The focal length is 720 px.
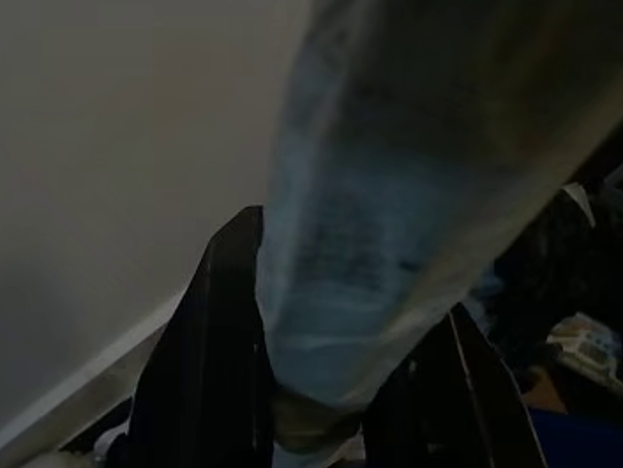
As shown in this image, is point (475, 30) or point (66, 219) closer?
point (475, 30)

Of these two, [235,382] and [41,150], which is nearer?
[235,382]

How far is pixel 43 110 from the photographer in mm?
330

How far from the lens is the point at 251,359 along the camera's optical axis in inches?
2.74

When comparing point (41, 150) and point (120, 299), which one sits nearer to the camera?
point (41, 150)

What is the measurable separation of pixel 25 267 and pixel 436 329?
1.189 ft

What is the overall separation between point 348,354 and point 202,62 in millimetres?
329

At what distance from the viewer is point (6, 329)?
0.421 metres

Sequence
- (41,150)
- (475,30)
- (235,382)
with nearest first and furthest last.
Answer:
1. (475,30)
2. (235,382)
3. (41,150)

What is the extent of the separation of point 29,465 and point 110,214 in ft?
0.666

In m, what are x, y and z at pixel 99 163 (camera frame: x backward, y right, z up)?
(-0.377, -0.113, 0.038)

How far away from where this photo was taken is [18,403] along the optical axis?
0.482 m

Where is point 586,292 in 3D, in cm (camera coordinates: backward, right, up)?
(-48.3, 17.9, -3.7)

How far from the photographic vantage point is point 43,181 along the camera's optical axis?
14.18 inches

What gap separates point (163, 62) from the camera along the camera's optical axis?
356 millimetres

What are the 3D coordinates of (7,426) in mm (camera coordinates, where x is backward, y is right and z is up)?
(-489, -205, -129)

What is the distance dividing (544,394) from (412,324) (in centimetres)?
46.8

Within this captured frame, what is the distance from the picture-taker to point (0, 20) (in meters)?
0.284

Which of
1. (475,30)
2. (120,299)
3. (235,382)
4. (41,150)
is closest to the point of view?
(475,30)

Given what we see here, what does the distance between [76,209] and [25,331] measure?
0.094 metres

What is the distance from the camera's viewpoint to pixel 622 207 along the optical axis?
546mm

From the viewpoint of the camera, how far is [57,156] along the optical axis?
0.355 m

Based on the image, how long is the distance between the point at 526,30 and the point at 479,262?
21 mm
